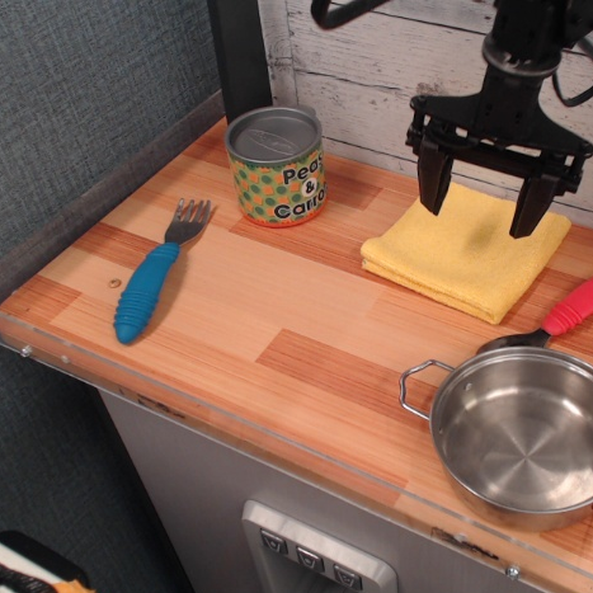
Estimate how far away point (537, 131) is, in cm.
42.3
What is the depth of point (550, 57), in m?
0.388
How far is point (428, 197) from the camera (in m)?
0.459
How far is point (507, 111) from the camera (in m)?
0.404
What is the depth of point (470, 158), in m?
0.440
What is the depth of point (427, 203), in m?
0.463
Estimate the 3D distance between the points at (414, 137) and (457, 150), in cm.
2.6
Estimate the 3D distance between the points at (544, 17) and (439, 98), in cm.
8.7
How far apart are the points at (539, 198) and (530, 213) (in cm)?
1.3
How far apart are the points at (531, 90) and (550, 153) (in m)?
0.048
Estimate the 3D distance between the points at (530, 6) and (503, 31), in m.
0.020
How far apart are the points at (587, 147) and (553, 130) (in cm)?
2.2
